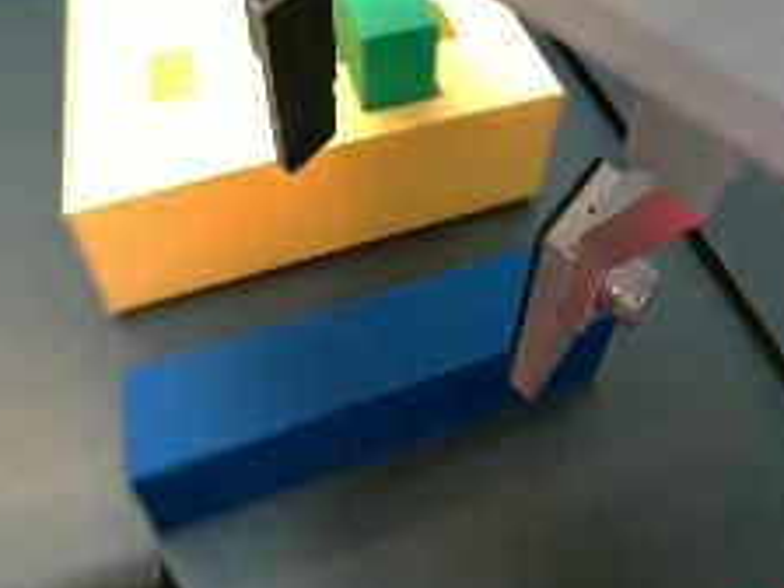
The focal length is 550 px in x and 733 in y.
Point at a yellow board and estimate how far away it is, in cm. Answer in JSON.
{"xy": [176, 187], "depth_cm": 23.0}
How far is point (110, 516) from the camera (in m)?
0.218
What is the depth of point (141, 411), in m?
0.198
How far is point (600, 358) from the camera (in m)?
0.247
